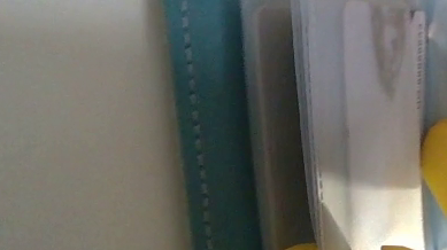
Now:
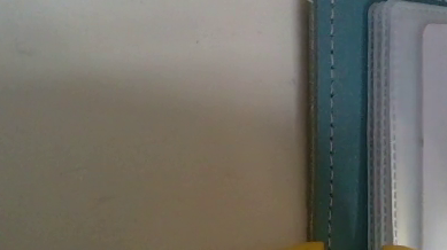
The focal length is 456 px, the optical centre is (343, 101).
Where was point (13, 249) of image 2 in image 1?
out of view
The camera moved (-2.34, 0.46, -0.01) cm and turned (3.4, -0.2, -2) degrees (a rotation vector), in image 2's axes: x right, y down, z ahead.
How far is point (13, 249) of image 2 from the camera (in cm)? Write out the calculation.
Match in image 1: out of view, so can't triangulate
Estimated depth: about 6.3 cm
